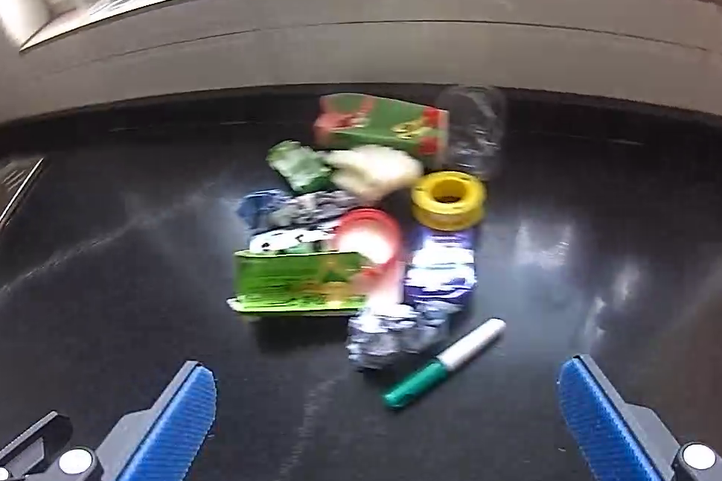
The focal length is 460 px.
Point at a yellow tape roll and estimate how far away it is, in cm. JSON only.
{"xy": [451, 197], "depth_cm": 38.1}
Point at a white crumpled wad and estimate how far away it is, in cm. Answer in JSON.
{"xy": [373, 167], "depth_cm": 37.2}
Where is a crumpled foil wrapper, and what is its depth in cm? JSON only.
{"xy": [388, 339], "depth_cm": 28.9}
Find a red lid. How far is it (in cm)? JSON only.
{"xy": [373, 238], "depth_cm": 35.4}
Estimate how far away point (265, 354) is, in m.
0.33
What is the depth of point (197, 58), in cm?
46.0
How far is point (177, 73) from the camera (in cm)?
48.5
